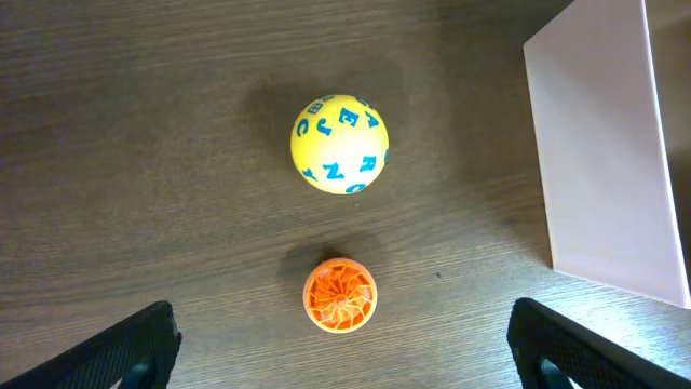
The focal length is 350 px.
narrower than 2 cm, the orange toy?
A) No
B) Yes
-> A
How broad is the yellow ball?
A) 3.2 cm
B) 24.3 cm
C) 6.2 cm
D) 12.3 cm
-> C
